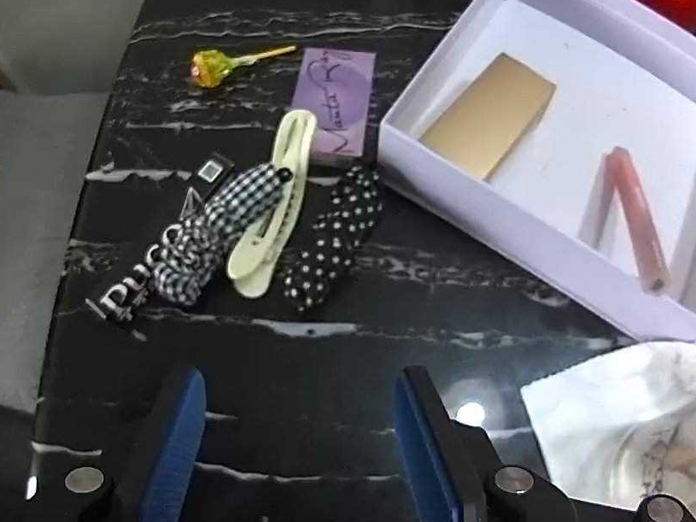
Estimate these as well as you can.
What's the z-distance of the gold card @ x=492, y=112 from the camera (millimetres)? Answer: 291 mm
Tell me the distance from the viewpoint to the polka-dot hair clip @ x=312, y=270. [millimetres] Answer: 278 mm
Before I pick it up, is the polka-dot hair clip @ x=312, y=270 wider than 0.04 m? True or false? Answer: false
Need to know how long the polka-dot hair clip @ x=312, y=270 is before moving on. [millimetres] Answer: 88 mm
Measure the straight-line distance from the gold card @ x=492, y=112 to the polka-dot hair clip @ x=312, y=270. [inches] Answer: 5.6 in
